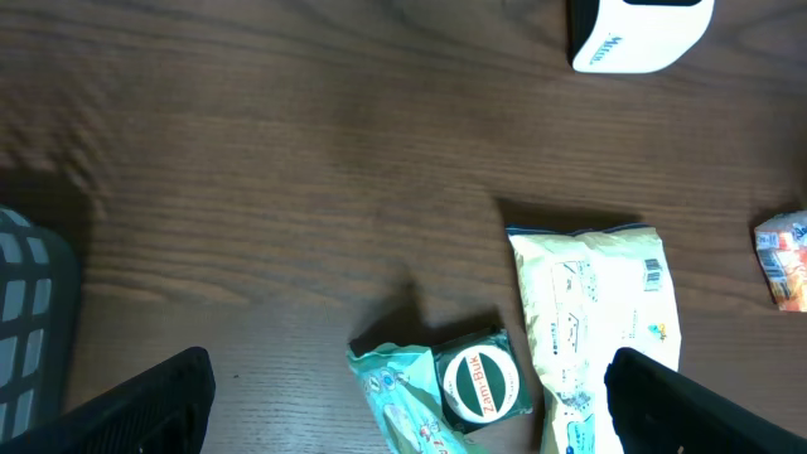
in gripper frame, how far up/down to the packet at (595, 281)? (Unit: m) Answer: down: 0.082m
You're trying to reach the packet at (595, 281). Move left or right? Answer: right
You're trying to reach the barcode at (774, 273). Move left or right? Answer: right
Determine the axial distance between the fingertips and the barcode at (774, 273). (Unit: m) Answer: about 0.220m
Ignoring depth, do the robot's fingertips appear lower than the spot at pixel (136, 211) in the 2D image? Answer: yes
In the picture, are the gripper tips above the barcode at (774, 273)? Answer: no
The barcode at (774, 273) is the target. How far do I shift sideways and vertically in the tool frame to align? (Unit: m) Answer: right: 0.311m; down: 0.112m
